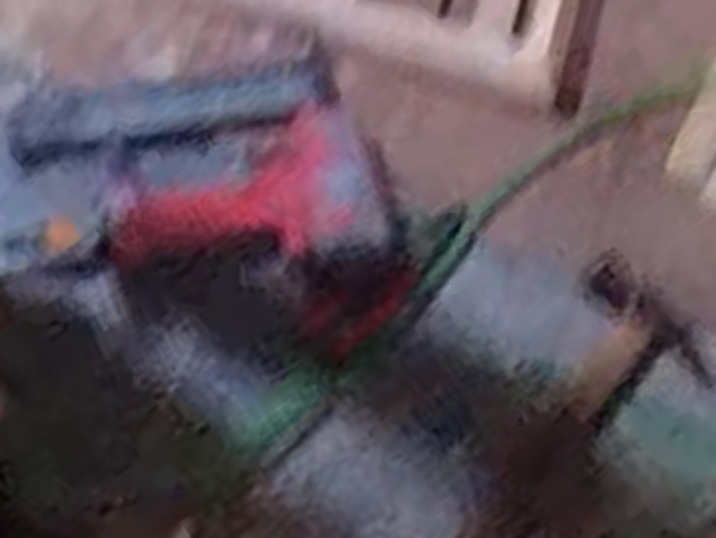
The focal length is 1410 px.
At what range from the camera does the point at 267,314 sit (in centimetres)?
124.1

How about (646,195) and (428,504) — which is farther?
(646,195)

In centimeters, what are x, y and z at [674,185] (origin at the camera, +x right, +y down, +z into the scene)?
(30.6, -8.1, 139.6)

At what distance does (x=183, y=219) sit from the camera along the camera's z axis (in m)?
1.26

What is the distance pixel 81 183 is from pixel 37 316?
128 millimetres

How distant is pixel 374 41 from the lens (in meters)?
1.31

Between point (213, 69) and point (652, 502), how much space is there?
21.60 inches

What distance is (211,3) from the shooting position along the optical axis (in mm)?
1325

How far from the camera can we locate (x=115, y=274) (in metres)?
1.26

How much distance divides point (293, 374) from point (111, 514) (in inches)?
7.81

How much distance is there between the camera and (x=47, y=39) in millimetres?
1316

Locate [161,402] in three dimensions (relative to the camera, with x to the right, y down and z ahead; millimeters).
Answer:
(-172, 117, 1231)

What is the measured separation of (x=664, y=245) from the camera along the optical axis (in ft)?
4.48

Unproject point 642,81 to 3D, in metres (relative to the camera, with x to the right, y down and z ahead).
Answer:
(0.275, -0.183, 1.391)

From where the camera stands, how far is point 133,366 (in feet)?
4.06

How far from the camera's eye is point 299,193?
1.25 metres

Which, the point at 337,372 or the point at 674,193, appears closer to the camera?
the point at 337,372

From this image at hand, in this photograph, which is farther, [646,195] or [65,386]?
[646,195]

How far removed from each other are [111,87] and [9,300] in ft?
0.72

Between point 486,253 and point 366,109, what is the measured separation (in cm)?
17.7

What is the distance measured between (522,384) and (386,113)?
279mm
